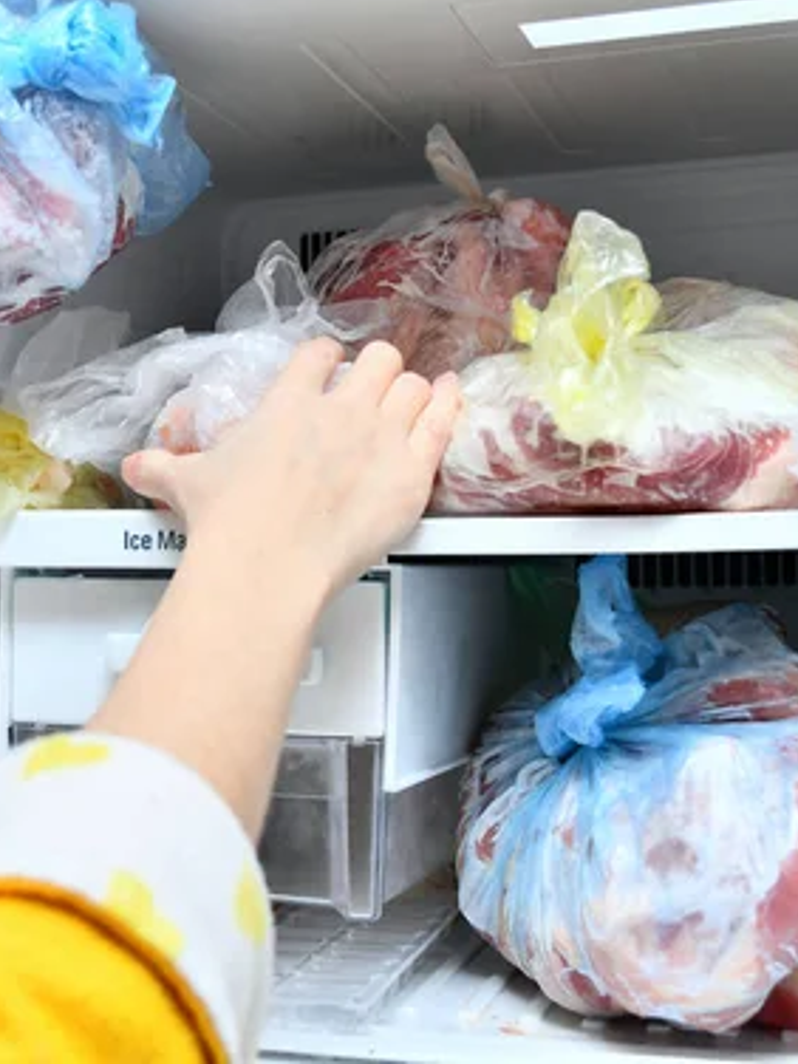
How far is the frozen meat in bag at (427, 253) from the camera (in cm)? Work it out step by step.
Opposite edges: (542, 201), (409, 368)
Real span: about 11.6 cm
Span in the image = sqrt((542 - 409)^2 + (368 - 201)^2) = 213 px
Focal length: about 1600 px
Depth = focal length * real span / span in the image = 1600 * 11.6 / 213 = 87.1 cm
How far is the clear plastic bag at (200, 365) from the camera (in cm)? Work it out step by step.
Opposite edges: (47, 453), (316, 297)
Real span: about 15.7 cm
Span in the image = sqrt((316 - 47)^2 + (453 - 297)^2) = 311 px
Depth = focal length * real span / span in the image = 1600 * 15.7 / 311 = 80.8 cm
